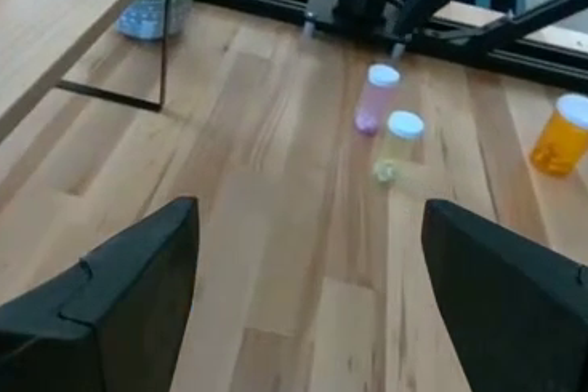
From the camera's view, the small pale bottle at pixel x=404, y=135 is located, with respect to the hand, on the right.
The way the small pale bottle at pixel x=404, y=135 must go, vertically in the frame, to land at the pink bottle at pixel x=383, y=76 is up.
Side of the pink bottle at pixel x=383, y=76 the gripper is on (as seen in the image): left
